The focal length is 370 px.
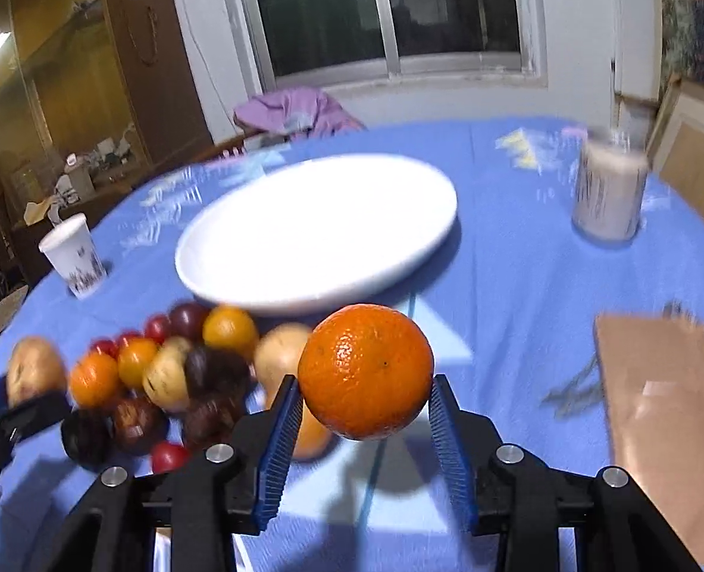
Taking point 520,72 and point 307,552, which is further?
point 520,72

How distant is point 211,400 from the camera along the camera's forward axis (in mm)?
173

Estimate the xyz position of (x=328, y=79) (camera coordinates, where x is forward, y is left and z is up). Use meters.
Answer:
(1.355, 0.106, 0.860)

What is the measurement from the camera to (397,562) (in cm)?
12.5

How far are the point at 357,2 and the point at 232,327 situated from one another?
4.791 feet

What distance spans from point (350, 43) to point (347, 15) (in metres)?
0.12

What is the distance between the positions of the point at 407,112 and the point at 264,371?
51.88 inches

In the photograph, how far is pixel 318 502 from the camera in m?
0.16

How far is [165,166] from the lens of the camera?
1.14 meters

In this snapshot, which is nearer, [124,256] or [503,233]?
[503,233]

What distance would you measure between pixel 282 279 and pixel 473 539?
23.6cm

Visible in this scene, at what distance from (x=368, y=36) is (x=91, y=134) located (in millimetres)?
1317

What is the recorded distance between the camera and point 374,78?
1318mm

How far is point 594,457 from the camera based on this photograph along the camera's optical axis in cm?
13.8

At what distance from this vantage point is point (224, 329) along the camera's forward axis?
8.70 inches

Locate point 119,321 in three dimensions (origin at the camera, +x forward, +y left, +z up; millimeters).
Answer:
(309, 230, -34)

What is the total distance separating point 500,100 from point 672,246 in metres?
1.17

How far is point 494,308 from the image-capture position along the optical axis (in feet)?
0.77

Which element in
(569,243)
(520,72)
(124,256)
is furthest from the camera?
(520,72)

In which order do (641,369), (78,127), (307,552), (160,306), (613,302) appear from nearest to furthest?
(307,552) → (641,369) → (613,302) → (160,306) → (78,127)

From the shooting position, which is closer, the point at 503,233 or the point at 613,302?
the point at 613,302

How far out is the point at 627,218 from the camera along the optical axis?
24.0 centimetres

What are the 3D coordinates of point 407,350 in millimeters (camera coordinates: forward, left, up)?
(112, -17, -20)
